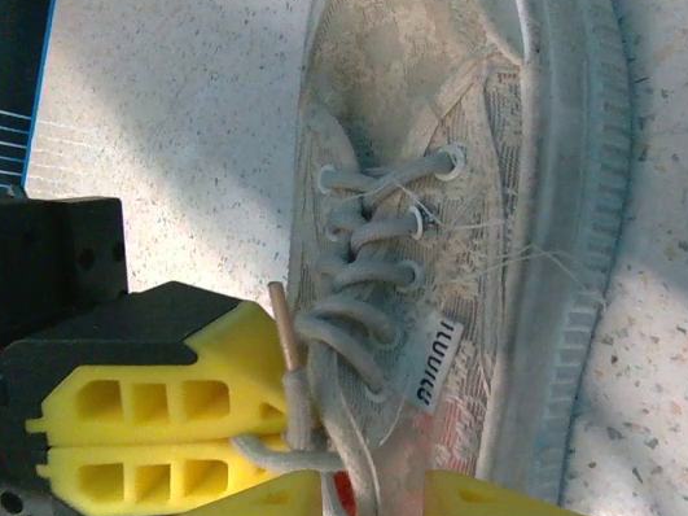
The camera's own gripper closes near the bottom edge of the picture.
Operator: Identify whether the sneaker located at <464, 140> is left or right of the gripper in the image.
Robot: right
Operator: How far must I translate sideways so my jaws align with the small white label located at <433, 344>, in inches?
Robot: right by 0.6 in
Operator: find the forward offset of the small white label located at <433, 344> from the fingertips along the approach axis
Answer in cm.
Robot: 4.2 cm
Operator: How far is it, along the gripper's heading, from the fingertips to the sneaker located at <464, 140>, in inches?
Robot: 2.4 in
